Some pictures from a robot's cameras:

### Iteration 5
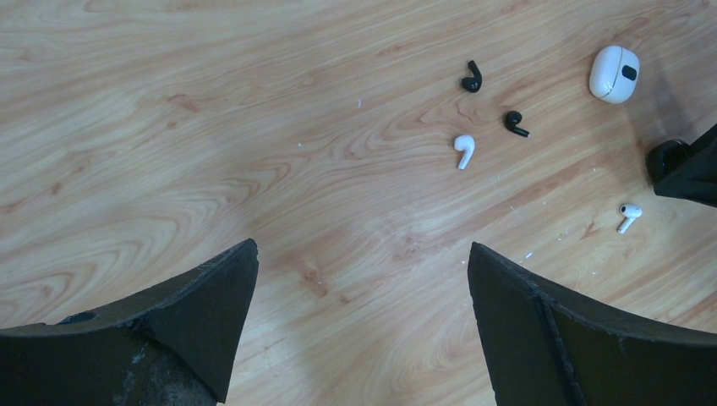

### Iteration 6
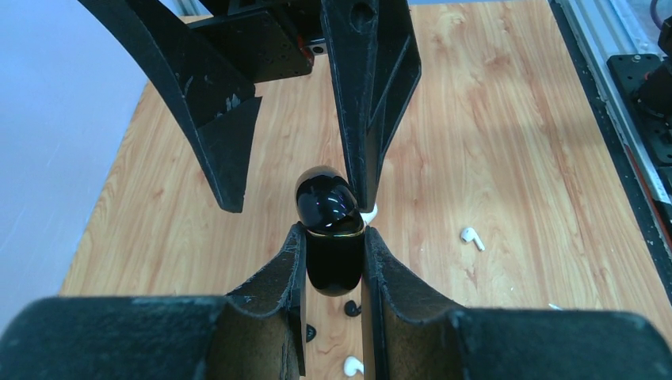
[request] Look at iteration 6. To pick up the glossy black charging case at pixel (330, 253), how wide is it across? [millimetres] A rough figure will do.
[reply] That'd be about 21 millimeters.
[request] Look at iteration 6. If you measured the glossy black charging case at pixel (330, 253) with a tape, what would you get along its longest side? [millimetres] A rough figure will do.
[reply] Approximately 48 millimeters.
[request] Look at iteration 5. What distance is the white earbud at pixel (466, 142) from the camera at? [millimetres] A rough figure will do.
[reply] It's 333 millimeters away.
